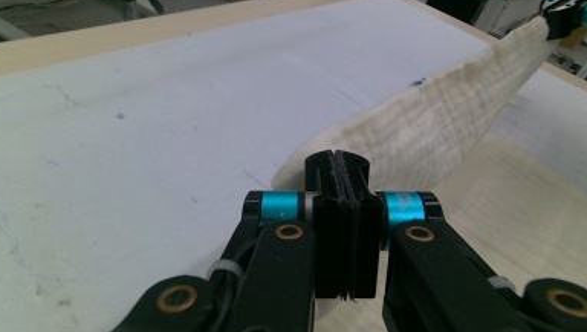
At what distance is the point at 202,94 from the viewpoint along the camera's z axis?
29.6cm

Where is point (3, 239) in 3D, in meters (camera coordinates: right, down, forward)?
(-0.156, 0.039, 0.181)

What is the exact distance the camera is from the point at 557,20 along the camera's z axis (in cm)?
23.2

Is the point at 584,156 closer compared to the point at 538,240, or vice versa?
the point at 538,240

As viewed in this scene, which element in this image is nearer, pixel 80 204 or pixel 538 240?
pixel 80 204

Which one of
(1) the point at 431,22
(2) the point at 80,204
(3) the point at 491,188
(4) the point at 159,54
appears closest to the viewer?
(2) the point at 80,204

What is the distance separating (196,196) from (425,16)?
0.509 m

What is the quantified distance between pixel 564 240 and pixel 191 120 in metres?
0.307

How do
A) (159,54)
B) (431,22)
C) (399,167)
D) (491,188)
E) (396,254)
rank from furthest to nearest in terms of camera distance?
(431,22)
(159,54)
(491,188)
(399,167)
(396,254)

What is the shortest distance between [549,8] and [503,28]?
1875mm

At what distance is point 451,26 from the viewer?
0.531m

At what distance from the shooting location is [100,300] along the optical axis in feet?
0.551

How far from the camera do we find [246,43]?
0.373 metres

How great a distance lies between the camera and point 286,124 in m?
0.287

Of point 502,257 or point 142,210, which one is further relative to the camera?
point 502,257

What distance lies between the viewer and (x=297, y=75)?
0.345 metres

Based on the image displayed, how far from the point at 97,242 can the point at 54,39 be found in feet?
0.794

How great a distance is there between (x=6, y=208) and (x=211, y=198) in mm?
114

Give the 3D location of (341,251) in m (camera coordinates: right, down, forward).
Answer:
(0.012, 0.020, 0.079)

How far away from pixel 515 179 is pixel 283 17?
13.08 inches

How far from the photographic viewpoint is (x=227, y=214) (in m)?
0.215

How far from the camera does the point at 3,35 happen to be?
1.195m

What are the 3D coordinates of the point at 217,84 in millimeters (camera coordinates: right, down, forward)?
(-70, -75, 309)
